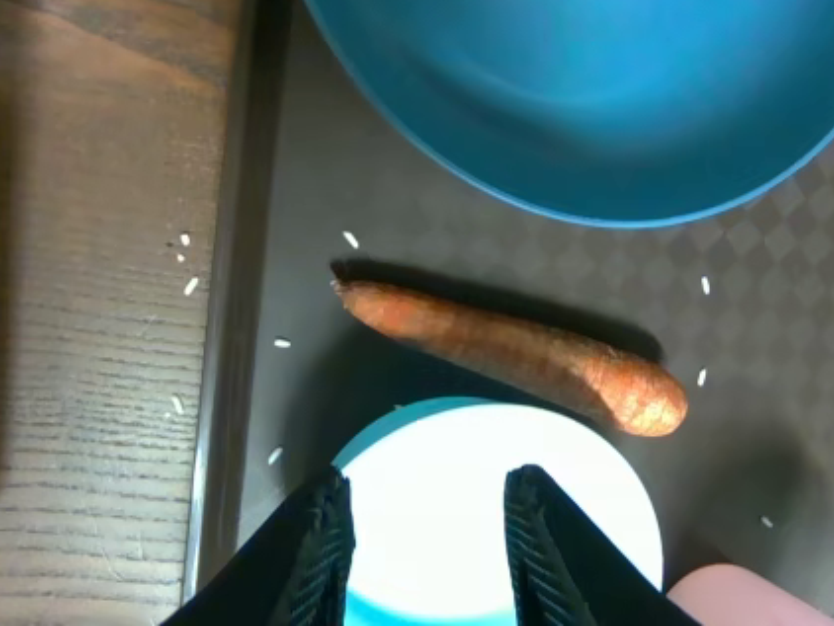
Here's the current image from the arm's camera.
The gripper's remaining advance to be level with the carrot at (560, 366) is 111 millimetres.
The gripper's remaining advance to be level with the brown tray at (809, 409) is 142 millimetres.
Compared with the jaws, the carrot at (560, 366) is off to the right.
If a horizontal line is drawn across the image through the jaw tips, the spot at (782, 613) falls below it.
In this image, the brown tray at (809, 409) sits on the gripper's right.
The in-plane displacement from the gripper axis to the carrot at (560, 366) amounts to 48 millimetres to the right and 53 millimetres down.
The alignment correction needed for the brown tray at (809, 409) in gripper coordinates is 161 millimetres to the right and 96 millimetres down.
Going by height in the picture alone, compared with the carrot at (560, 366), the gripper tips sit lower.
